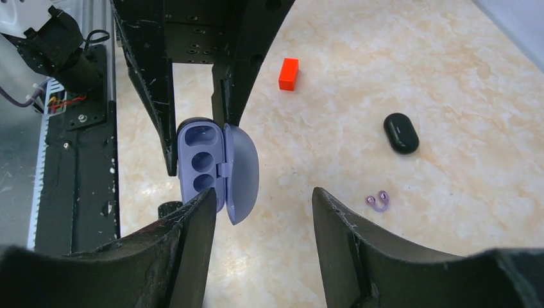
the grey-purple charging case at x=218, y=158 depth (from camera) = 0.165 meters
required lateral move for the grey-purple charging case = Left
